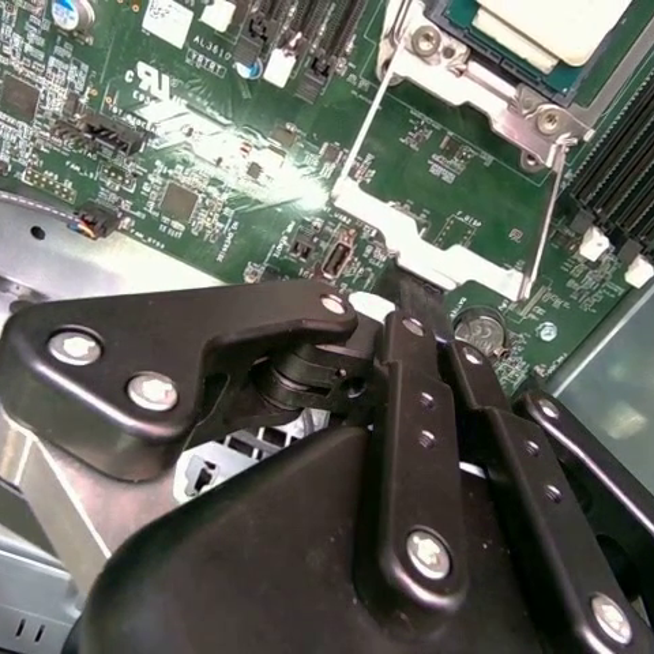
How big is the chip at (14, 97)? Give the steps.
Physical size: about 1.1 cm
Opposite edges: (1, 94), (37, 103)
Apparent size = sqrt((37 - 1)^2 + (103 - 94)^2) = 37 px
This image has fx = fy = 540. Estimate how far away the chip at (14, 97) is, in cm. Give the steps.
Depth = focal length * physical size / apparent size = 540 * 1.1 / 37 = 16.1 cm
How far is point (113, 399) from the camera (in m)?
0.069
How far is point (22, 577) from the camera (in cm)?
17.0
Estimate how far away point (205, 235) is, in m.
0.198
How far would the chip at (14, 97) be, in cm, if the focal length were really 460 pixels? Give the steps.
Depth = focal length * physical size / apparent size = 460 * 1.1 / 37 = 13.7 cm
